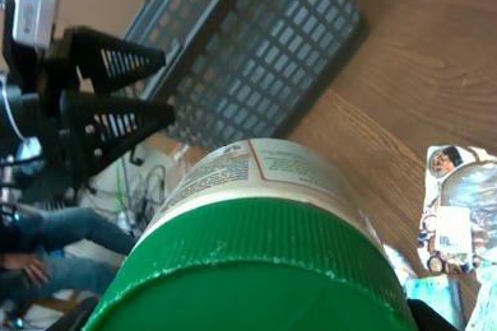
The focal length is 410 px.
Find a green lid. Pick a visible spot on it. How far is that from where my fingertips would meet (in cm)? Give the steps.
Where the fingertips would meet: pixel (263, 321), depth: about 9.5 cm
Green lid: pixel (251, 311), depth: about 6.2 cm
Ahead = object depth - fingertip depth = 6.2 - 9.5 = -3.3 cm
Right of the fingertips: about -0.2 cm
Down from the fingertips: about -1.4 cm
Straight-line distance = sqrt(ahead^2 + right^2 + down^2) = sqrt((-3.3)^2 + (-0.2)^2 + (-1.4)^2) = 3.6 cm
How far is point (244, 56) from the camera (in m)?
0.616
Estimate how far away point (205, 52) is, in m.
0.585
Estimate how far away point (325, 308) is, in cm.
6.2
